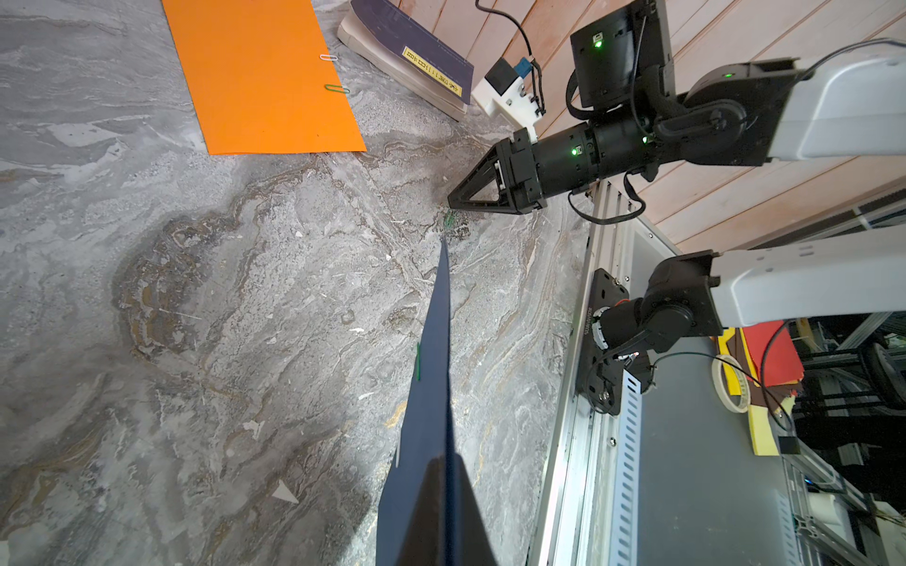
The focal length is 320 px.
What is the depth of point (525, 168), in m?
0.304
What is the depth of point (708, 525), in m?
0.413
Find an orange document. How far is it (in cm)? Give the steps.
Position in the image: (250, 48)
Opposite edges: (192, 97), (320, 57)
Size in the image = √((320 - 192)² + (97 - 57)²) = 134 px
Physical size ≈ 14.2 cm
Distance = focal length × physical size / size in the image = 320 × 14.2 / 134 = 33.9 cm
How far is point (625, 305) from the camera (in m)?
0.401
